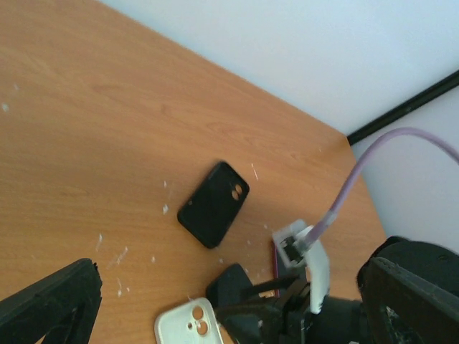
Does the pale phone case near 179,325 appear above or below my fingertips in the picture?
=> Below.
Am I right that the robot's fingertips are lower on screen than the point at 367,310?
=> No.
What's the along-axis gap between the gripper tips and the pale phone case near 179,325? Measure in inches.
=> 5.7 in.
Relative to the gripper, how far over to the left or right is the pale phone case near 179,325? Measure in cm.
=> Left 5.8 cm.
